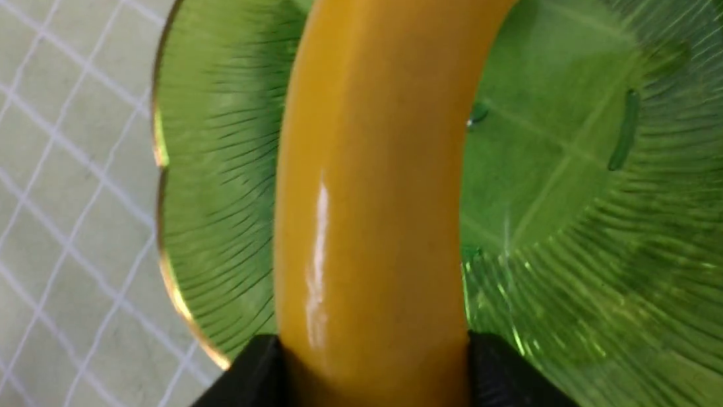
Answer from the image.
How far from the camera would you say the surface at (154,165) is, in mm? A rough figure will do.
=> 316
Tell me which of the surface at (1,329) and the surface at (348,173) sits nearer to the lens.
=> surface at (348,173)
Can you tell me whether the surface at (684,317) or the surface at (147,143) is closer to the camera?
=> surface at (684,317)
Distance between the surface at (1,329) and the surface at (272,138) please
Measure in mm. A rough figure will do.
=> 212
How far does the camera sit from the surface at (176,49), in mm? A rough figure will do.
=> 242
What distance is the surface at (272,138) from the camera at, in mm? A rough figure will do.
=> 267
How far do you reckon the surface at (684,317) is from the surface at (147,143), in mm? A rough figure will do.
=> 262
